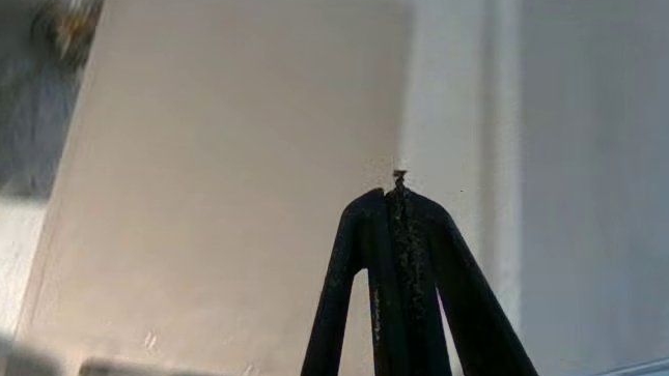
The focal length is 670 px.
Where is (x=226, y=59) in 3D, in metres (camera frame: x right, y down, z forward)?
(-0.090, -0.106, 0.566)

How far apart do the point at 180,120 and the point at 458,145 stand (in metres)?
0.224

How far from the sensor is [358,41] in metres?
0.577

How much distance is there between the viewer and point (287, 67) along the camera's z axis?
1.855ft

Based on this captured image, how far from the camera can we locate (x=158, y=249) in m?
0.498

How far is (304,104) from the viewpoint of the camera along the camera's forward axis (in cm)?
55.3

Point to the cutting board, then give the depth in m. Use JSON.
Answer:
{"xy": [224, 172], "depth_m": 0.526}

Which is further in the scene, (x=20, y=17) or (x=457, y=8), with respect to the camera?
(x=20, y=17)

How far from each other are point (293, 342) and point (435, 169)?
17.7 centimetres

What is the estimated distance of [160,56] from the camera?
56.3 centimetres

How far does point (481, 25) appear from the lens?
58.5cm

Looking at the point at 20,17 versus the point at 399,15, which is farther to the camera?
the point at 20,17

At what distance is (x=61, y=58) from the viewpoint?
816 millimetres

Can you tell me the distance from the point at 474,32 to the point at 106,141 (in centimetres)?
31.8

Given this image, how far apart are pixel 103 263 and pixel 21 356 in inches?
3.36

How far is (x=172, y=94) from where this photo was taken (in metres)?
0.550

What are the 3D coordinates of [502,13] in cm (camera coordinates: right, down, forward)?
(14.3, -14.8, 58.6)
